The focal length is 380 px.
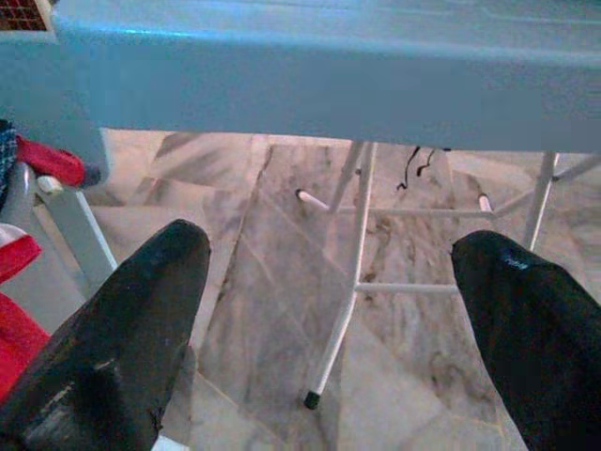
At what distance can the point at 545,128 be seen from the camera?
15.6cm

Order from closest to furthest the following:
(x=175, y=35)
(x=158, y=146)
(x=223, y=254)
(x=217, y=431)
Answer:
(x=175, y=35), (x=217, y=431), (x=223, y=254), (x=158, y=146)

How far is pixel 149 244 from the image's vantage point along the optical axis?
0.258 feet

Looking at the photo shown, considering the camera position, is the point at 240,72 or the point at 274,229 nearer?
the point at 240,72

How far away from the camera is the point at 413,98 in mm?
149

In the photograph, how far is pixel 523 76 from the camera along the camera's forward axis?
0.142 metres

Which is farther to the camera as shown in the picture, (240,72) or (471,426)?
(471,426)

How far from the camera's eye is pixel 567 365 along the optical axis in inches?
2.43

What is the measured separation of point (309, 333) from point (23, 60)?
2.345 feet

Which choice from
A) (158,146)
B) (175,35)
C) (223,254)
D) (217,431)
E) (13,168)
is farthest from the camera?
(158,146)

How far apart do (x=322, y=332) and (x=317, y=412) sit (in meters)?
0.174

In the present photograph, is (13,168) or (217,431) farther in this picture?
(217,431)

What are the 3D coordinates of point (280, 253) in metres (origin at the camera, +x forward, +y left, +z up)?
(1.029, 0.053, -0.084)

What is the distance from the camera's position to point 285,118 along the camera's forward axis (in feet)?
0.510

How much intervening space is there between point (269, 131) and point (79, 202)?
1.547ft

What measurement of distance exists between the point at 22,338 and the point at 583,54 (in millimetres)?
378

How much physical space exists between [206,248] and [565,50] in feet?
0.477

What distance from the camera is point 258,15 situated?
0.137 m

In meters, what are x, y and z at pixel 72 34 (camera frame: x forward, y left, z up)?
(0.137, 0.082, 0.068)

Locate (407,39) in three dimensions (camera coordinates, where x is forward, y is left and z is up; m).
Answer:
(0.136, -0.039, 0.066)

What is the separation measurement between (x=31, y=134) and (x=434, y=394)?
0.835 m

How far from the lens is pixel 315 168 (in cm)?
126.4

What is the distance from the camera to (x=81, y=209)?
53.5 cm
